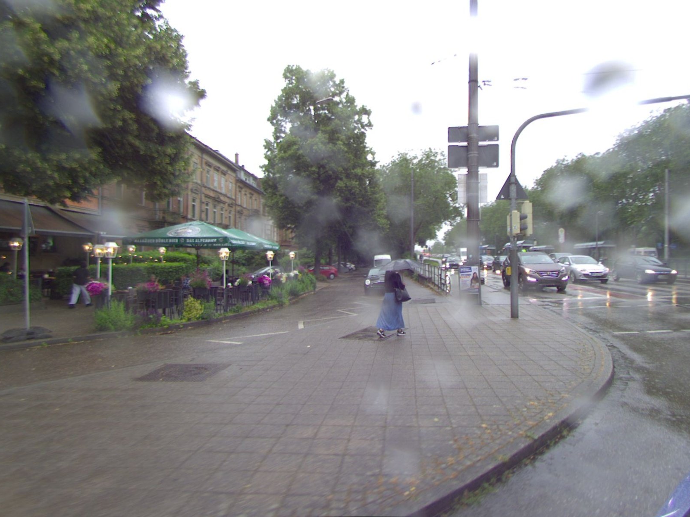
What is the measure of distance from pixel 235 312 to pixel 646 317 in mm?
11969

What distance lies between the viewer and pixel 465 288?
1405 centimetres

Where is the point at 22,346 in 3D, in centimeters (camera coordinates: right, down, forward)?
(-682, 179, 942)

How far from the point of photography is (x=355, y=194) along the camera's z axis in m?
34.5

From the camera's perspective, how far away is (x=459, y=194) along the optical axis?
48.3ft

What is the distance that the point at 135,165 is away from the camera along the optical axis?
1482 cm

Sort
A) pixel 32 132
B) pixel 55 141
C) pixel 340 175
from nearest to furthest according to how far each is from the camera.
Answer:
pixel 32 132
pixel 55 141
pixel 340 175

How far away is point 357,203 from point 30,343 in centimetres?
2893

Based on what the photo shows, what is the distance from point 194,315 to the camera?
1301cm

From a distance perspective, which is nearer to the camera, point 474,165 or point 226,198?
point 474,165

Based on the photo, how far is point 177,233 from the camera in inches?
658

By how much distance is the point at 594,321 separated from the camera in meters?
9.97

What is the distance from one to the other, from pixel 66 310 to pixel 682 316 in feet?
59.2

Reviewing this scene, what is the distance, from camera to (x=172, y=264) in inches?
923

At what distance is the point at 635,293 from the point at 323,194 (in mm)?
25830

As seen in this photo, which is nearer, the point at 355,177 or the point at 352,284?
the point at 352,284

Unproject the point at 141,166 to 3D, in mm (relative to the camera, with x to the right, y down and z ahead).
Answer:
(-6967, -3070, 15033)

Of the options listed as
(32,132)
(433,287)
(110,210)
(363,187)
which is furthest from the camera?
(363,187)

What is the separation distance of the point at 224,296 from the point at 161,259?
38.9ft

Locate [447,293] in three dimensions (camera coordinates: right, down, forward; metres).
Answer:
(4.24, 1.38, 17.46)

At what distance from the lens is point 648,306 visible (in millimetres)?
12250

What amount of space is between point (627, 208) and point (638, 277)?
162 ft

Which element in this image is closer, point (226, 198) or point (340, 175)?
point (340, 175)
